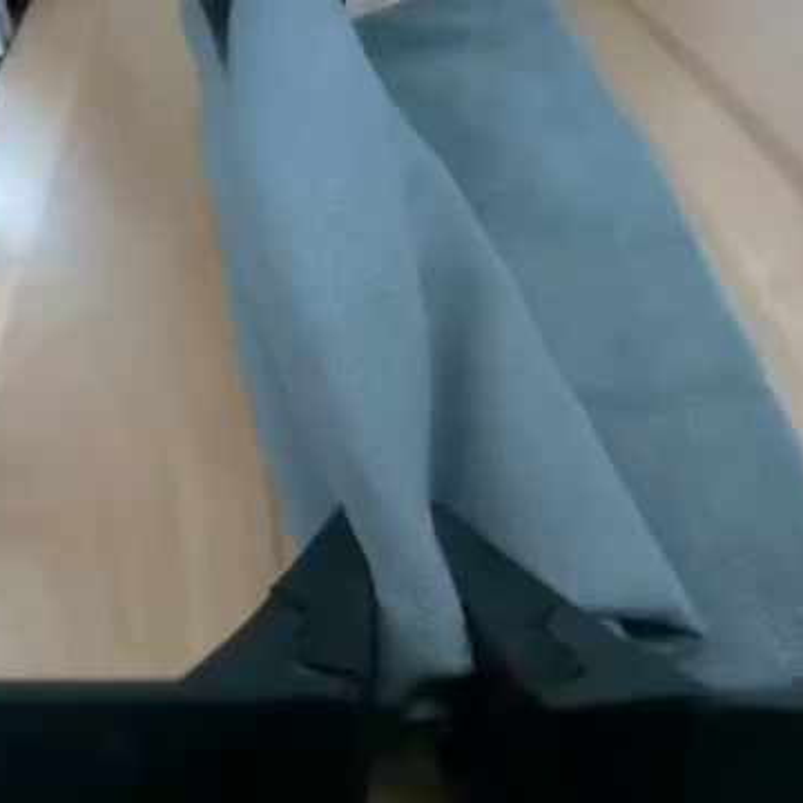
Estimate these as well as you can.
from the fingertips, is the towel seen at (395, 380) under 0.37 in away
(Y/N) N
